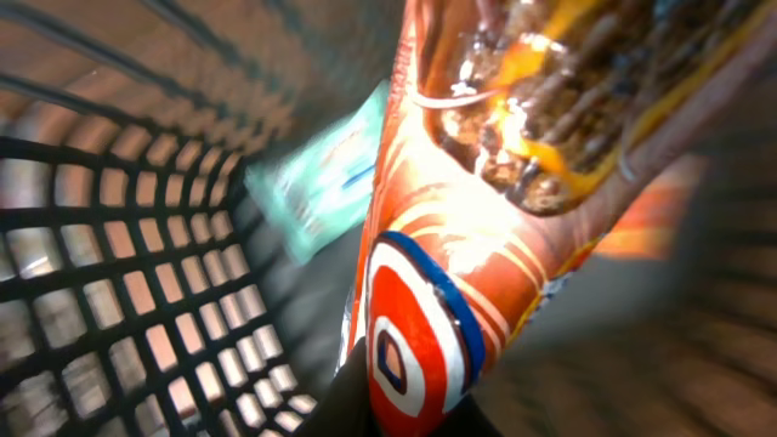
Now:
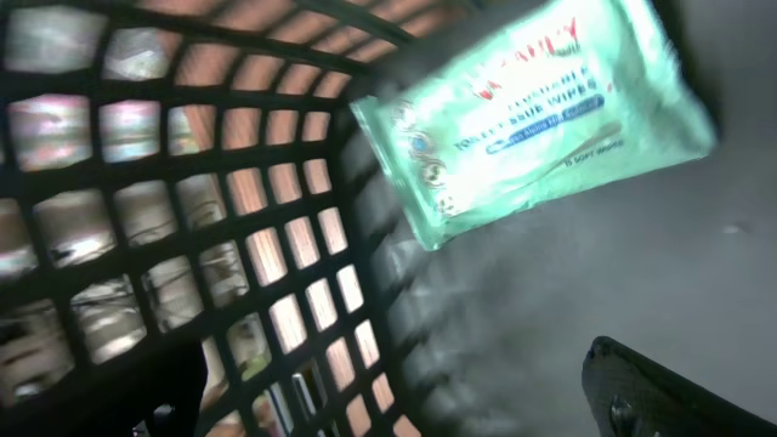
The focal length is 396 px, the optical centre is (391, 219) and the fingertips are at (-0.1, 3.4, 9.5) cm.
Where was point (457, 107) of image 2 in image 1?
[309, 172]
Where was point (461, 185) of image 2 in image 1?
[318, 215]
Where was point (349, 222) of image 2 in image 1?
[247, 254]
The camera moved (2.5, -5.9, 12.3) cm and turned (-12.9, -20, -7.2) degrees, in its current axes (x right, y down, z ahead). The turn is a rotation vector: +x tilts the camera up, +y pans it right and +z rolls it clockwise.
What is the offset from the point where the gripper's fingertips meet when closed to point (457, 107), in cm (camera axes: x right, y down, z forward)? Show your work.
In image 1: (309, 172)
Lens distortion: small
With the camera's turn undone = (309, 172) rotated by (12.9, 20, 7.2) degrees = (461, 76)
Shift in y = 76 − 107 = -31 px
Pixels from centre = 76 − 219 = -143 px
Depth = (focal length × move down − pixels from centre × move ahead) ÷ shift = (396 × (-5.9) − (-143) × 12.3) ÷ (-31) = (-2336.4 − (-1758.9)) ÷ (-31) = -577.5 ÷ (-31) = 18.6 cm
Right of the camera = (x − centre x) × depth ÷ focal length = (457 − 391) × 18.6 ÷ 396 = 3.1 cm
Down from the camera = (y − centre y) × depth ÷ focal length = (107 − 219) × 18.6 ÷ 396 = -5.3 cm
Offset = (right, down, depth) − fingertips = (3.1, -5.3, 18.6) − (-0.1, 3.4, 9.5) = (3.2, -8.7, 9.1) cm
Is that point where the fingertips would close? no
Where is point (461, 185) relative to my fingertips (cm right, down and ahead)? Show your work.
In image 1: (318, 215)
Lens distortion: small
With the camera's turn undone = (318, 215) rotated by (12.9, 20, 7.2) degrees = (465, 123)
Shift in y = 123 − 185 = -62 px
Pixels from centre = 123 − 219 = -96 px
Depth = (focal length × move down − pixels from centre × move ahead) ÷ shift = (396 × (-5.9) − (-96) × 12.3) ÷ (-62) = (-2336.4 − (-1180.8)) ÷ (-62) = -1155.6 ÷ (-62) = 18.6 cm
Right of the camera = (x − centre x) × depth ÷ focal length = (461 − 391) × 18.6 ÷ 396 = 3.3 cm
Down from the camera = (y − centre y) × depth ÷ focal length = (185 − 219) × 18.6 ÷ 396 = -1.6 cm
Offset = (right, down, depth) − fingertips = (3.3, -1.6, 18.6) − (-0.1, 3.4, 9.5) = (3.4, -5.0, 9.1) cm
Is that point where the fingertips would close? no
